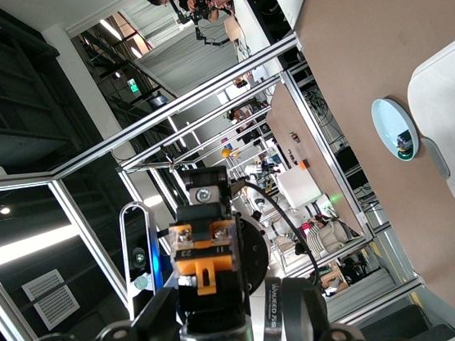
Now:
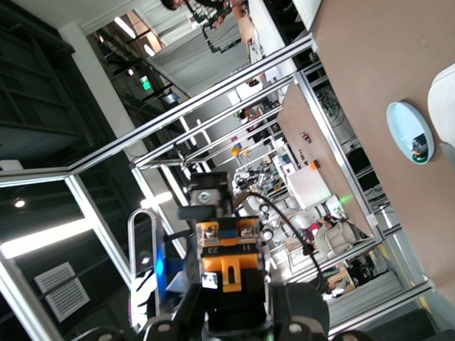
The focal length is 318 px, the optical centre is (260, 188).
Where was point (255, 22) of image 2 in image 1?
[241, 22]
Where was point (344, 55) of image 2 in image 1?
[328, 53]
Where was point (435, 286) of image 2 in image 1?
[425, 282]
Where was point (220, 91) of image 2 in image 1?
[208, 91]
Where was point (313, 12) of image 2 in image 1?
[296, 11]
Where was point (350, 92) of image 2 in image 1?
[336, 91]
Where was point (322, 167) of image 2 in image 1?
[311, 166]
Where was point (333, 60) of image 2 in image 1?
[318, 58]
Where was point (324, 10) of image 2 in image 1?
[307, 8]
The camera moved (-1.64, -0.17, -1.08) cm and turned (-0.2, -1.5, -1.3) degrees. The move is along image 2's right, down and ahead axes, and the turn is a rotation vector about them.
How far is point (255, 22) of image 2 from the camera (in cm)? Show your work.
Same point in image 1: (241, 22)
Lens distortion: small
With the camera's turn undone = (241, 22) rotated by (0.2, 1.5, 1.3) degrees = (253, 20)
Parallax in x = 253 - 255 = -2 px, too small to triangulate
Depth by eye ≈ 231.3 cm
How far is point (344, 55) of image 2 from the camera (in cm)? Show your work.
Same point in image 1: (328, 53)
Lens distortion: small
With the camera's turn undone = (328, 53) rotated by (0.2, 1.5, 1.3) degrees = (340, 53)
Parallax in x = 340 - 344 = -4 px, too small to triangulate
Depth by eye ≈ 103.2 cm
